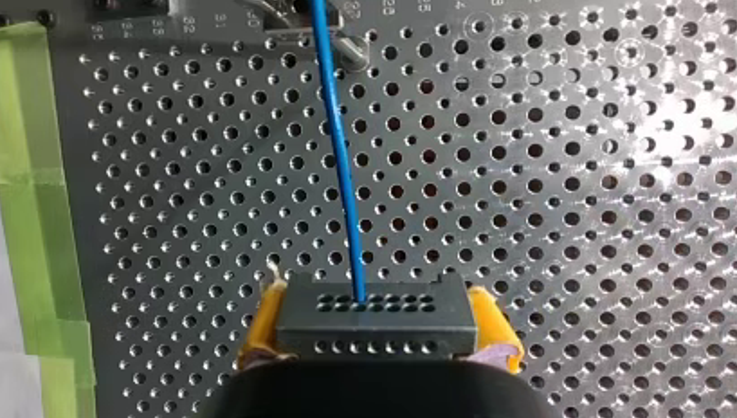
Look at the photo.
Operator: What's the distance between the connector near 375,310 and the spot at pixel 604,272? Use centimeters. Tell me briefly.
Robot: ~24.5 centimeters
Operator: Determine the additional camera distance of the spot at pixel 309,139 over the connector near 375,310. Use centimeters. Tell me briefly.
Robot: 21.5 centimeters more distance.
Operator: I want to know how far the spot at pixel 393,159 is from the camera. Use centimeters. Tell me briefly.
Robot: Somewhere near 33.1 centimeters.
